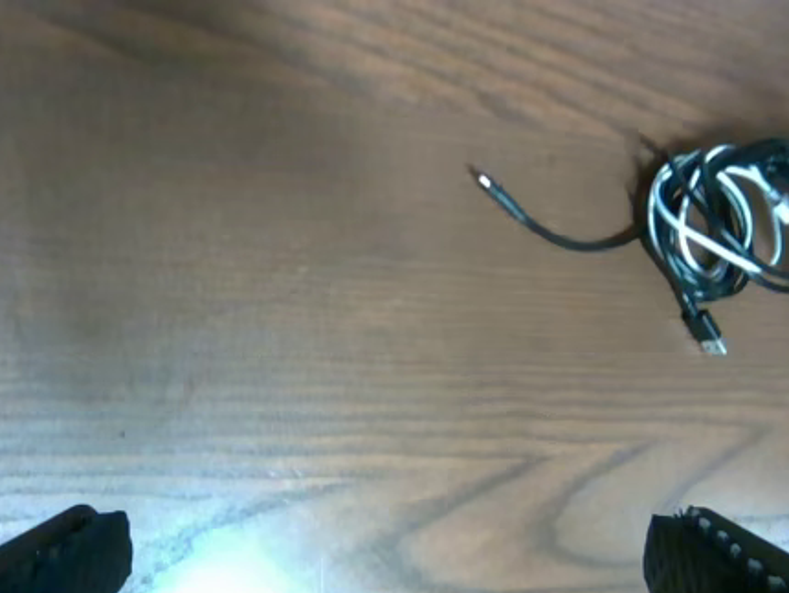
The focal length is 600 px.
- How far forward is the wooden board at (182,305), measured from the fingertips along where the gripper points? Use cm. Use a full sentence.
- The approach-axis offset between the TCP and the wooden board is 15.4 cm.
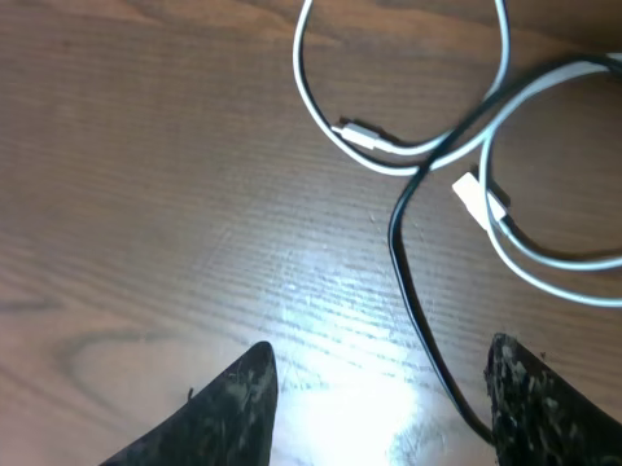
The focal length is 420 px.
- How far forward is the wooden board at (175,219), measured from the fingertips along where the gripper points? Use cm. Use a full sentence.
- The approach-axis offset between the TCP and the wooden board is 15.3 cm.
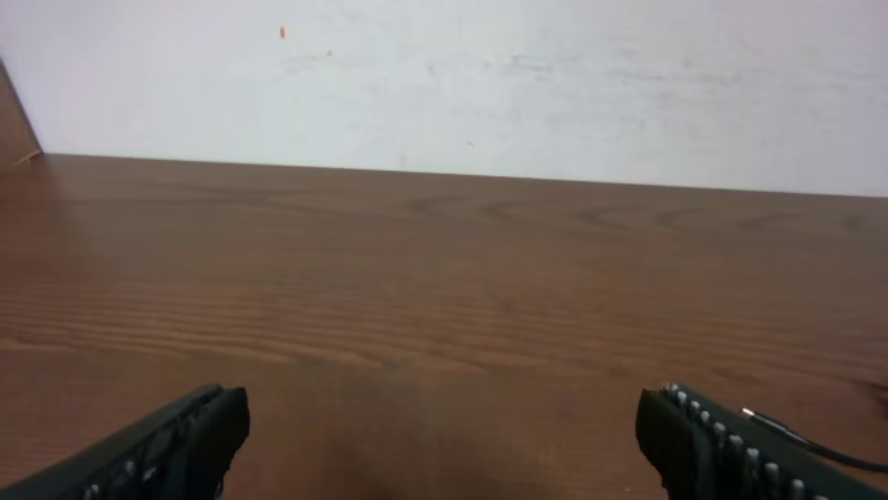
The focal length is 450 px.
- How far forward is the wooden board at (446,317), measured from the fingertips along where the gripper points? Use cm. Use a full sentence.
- The approach-axis offset between the TCP and the wooden board at (446,317) is 23.1 cm.
